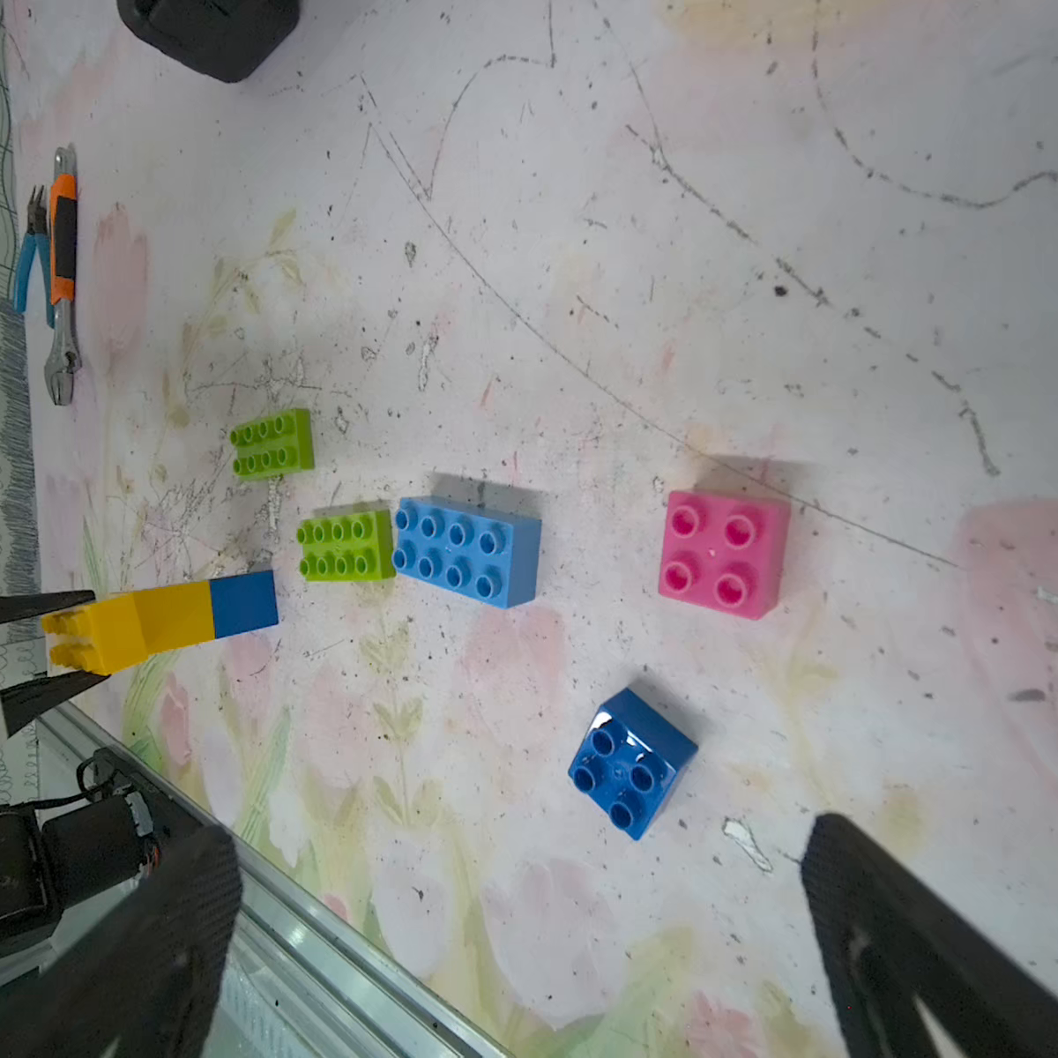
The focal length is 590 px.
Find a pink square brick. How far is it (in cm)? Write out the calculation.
Pixel: (725, 534)
Endpoints: (664, 545), (782, 562)
Size in pixels = √((782 - 664)² + (562 - 545)²) = 119 px
Physical size ≈ 3.4 cm
Distance from the camera = focal length × physical size / size in pixels = 590 × 3.4 / 119 = 16.9 cm
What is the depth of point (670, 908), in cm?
21.5
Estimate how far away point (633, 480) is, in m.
0.214
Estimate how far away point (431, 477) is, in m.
0.275
